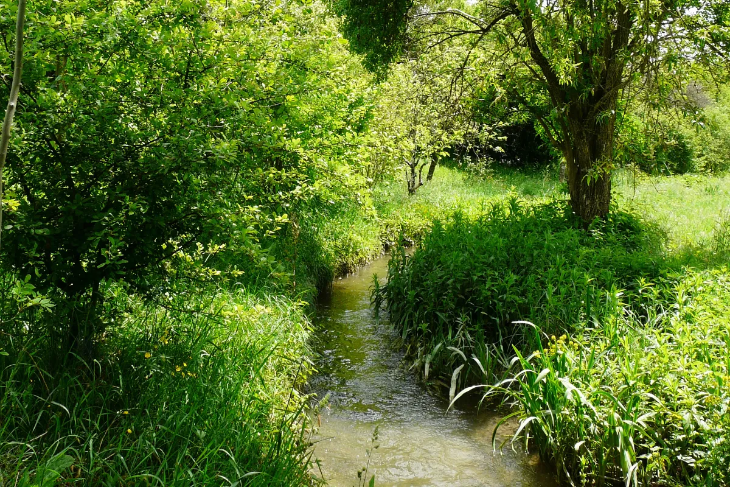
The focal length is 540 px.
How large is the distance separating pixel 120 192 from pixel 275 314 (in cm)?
269

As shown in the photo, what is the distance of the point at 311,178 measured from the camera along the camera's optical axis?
7.00m

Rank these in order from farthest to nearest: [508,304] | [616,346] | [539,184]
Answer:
[539,184] > [508,304] > [616,346]

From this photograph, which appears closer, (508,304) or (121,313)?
(121,313)

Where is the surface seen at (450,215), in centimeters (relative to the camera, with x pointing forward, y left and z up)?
(1106, -176, 57)

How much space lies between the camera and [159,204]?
10.7ft

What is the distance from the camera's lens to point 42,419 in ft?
9.75

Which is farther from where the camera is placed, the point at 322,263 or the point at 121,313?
the point at 322,263

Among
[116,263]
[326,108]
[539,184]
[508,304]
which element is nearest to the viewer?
[116,263]

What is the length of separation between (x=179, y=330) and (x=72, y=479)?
164 centimetres

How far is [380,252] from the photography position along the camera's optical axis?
11883mm

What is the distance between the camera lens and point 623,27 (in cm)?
714

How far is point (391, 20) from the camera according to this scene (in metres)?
8.30

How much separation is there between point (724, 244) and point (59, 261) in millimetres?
8039

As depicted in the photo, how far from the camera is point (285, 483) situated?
3.07m

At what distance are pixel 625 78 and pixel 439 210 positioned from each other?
538cm

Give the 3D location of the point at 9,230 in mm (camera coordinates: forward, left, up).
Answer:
(2855, 1892, 70)

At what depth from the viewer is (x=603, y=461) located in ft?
11.8

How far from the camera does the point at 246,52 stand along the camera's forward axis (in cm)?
360

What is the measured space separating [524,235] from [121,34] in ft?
19.4

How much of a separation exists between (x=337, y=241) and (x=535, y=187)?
8987 mm

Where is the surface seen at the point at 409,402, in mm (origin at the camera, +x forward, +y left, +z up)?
(5297, -441, -1570)

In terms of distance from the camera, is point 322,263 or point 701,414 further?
point 322,263
